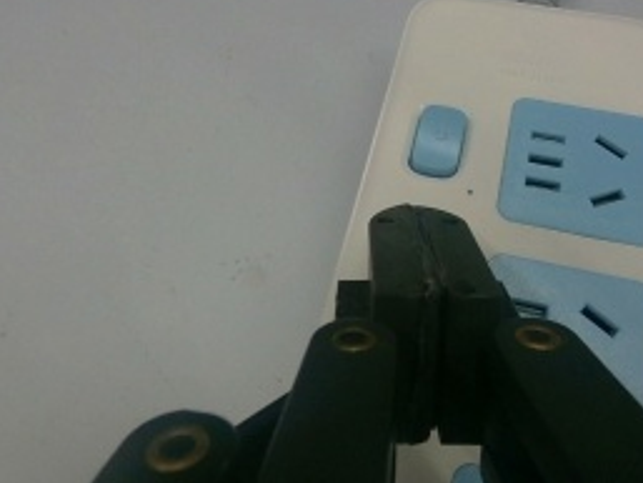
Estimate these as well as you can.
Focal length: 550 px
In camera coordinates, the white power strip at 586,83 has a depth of 5.0 inches.
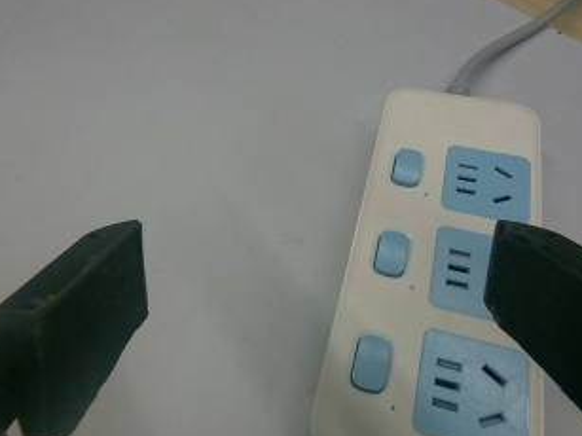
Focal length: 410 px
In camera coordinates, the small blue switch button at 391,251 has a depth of 6.3 inches.
